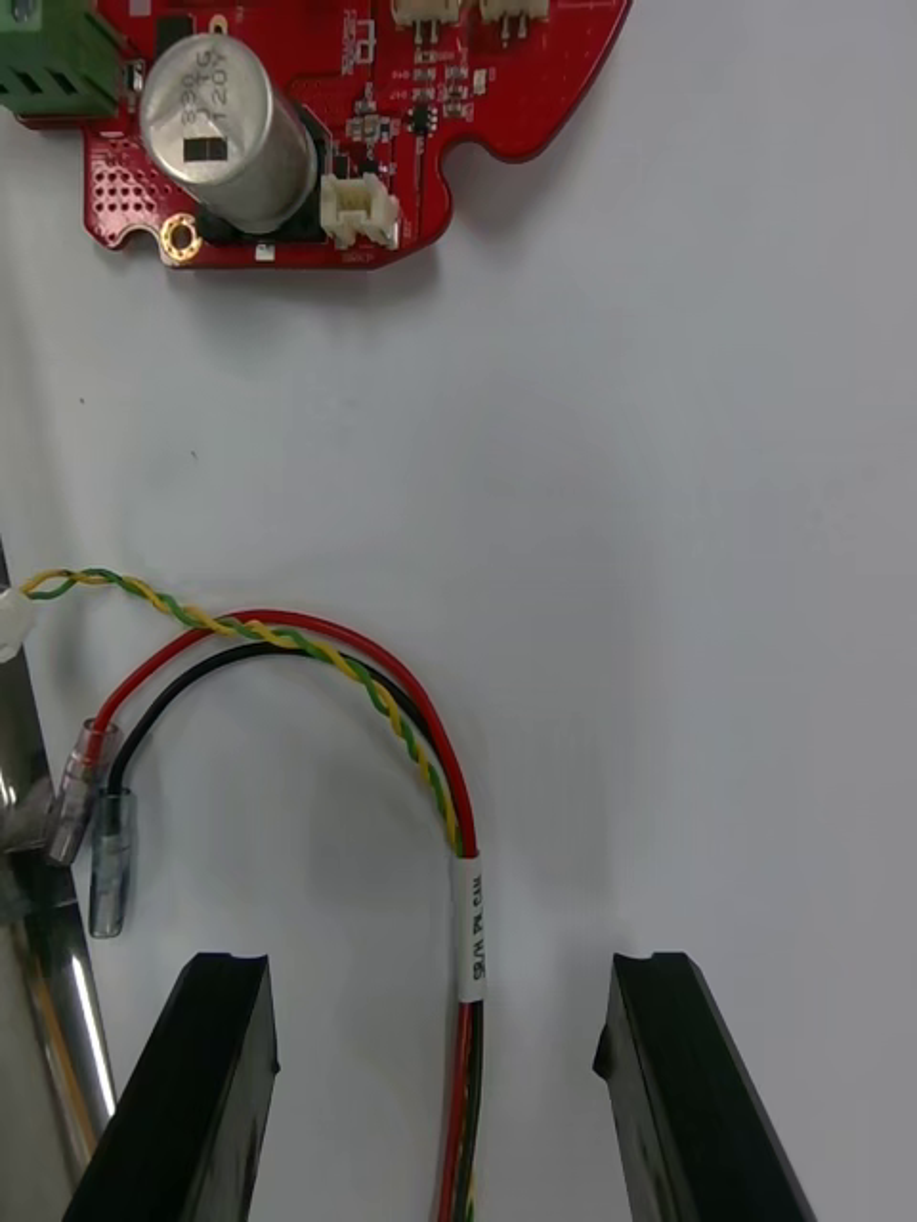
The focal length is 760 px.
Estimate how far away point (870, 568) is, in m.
0.112
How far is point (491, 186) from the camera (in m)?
0.105
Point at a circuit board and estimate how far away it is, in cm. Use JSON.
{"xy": [285, 115], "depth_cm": 8.5}
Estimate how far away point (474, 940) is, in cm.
11.8
